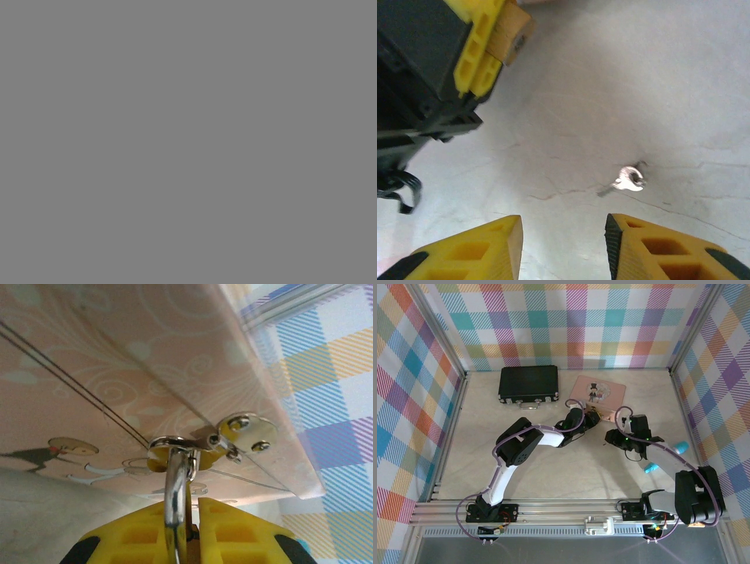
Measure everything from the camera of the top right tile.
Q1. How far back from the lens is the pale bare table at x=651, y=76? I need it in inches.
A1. 5.2

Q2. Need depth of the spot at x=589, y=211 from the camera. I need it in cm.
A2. 15.7

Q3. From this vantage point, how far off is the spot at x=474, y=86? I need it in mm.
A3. 134

